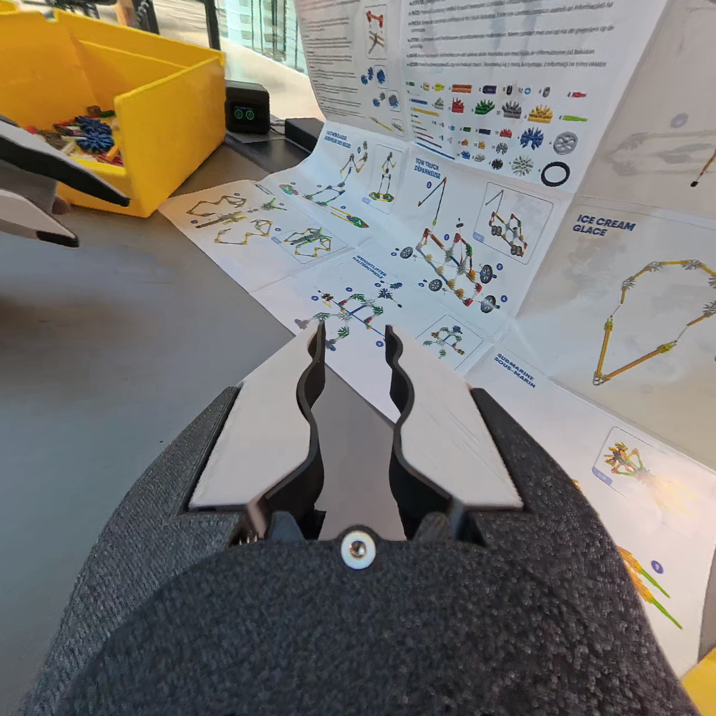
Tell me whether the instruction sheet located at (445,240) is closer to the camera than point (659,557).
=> No.
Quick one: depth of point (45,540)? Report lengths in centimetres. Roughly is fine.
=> 14 centimetres.
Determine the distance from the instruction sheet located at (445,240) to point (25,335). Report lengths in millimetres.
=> 363 millimetres.
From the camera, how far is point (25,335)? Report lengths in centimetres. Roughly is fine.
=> 21 centimetres.
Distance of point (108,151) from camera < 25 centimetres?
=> No.
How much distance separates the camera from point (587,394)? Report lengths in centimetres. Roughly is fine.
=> 25 centimetres.
